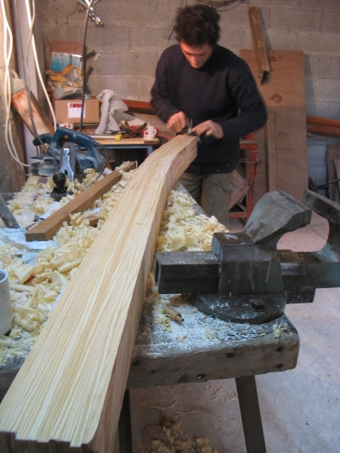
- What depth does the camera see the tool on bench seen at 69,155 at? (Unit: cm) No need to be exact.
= 226
